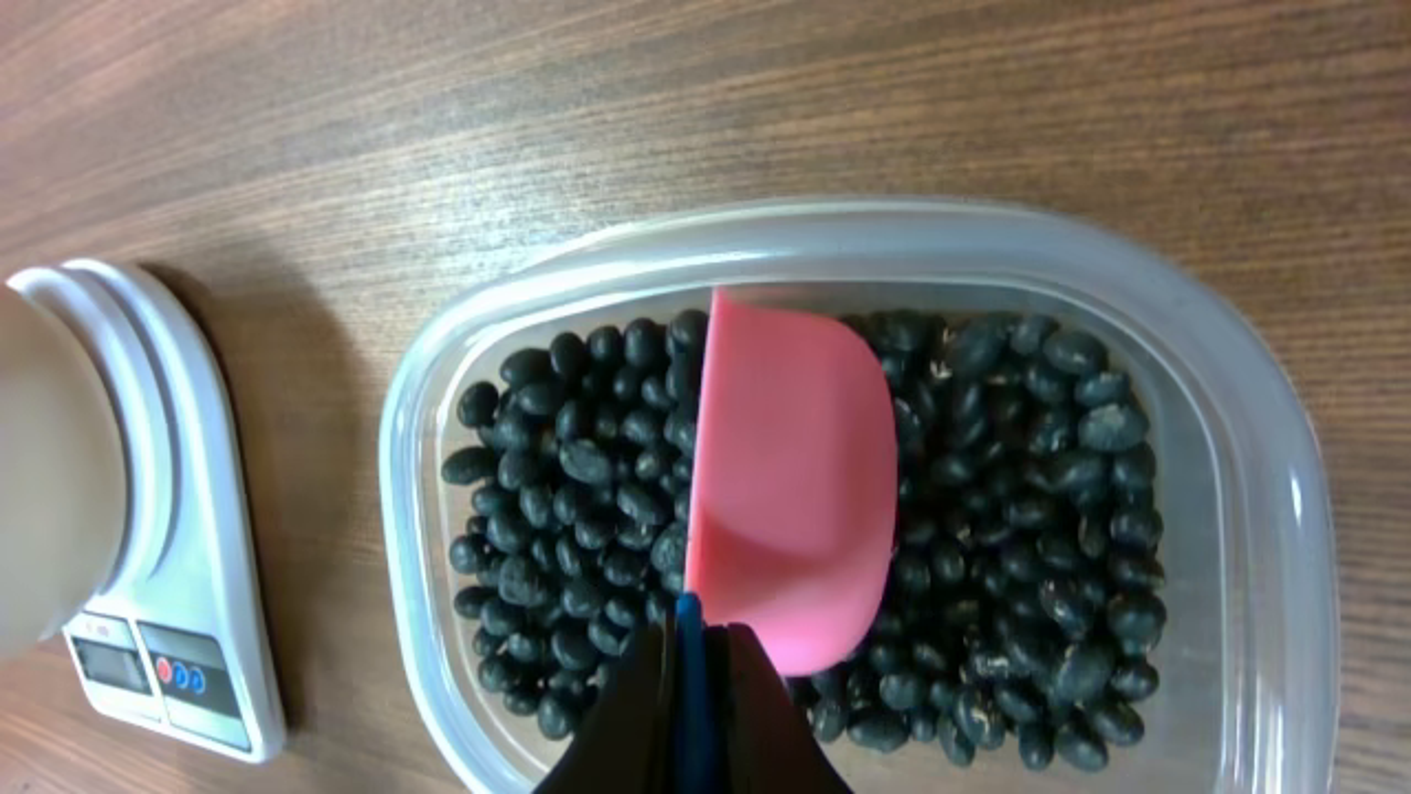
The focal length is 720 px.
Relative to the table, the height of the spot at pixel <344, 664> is 0 millimetres.
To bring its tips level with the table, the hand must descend 97 millimetres.
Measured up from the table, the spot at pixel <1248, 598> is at 67 millimetres.
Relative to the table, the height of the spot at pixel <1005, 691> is 35 millimetres.
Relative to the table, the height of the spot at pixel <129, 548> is 39 millimetres.
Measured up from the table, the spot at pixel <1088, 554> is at 34 millimetres.
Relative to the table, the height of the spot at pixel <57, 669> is 0 millimetres.
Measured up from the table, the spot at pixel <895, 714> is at 35 millimetres.
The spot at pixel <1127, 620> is 36 millimetres above the table.
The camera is 177 millimetres above the table.
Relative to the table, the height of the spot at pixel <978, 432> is 35 millimetres.
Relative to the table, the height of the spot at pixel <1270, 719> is 68 millimetres.
